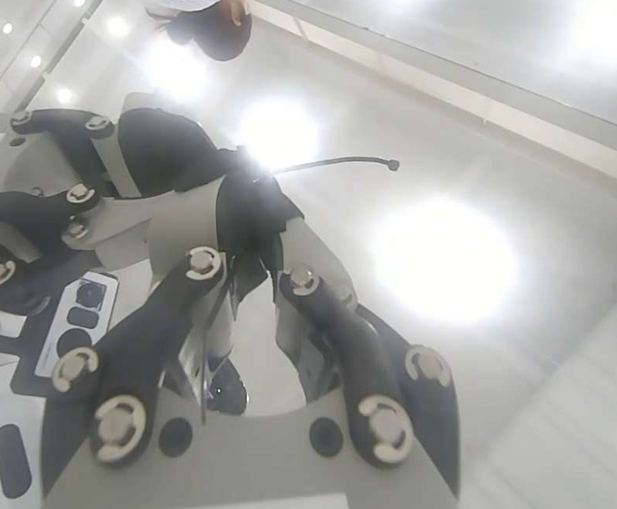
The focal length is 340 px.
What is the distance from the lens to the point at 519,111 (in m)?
4.283

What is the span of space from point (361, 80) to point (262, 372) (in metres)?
4.379

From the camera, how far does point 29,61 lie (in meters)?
4.720

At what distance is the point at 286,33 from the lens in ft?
16.803

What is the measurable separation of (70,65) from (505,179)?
6.821 meters

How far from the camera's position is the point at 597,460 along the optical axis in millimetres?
4499

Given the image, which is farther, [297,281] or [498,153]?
[498,153]

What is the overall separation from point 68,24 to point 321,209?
17.268 ft

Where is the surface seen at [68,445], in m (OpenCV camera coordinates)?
(-0.043, 0.033, 0.063)

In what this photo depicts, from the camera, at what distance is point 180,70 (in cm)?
480.1

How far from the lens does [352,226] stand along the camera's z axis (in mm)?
5442

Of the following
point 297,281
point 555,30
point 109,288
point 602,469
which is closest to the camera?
point 297,281

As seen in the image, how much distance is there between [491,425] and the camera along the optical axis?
16.650 feet

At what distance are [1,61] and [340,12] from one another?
562.3 centimetres

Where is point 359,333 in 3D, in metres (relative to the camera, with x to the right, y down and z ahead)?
(0.010, 0.016, 0.086)

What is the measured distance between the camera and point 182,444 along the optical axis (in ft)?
0.219

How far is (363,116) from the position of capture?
16.835ft

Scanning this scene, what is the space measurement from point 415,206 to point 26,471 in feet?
16.981

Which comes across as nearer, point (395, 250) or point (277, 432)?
point (277, 432)

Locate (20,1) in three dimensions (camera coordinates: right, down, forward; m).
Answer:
(-4.703, -4.091, 4.394)

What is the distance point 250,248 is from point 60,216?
0.207 feet

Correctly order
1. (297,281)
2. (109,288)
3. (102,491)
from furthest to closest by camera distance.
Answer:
(109,288)
(297,281)
(102,491)

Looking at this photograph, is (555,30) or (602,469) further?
(602,469)
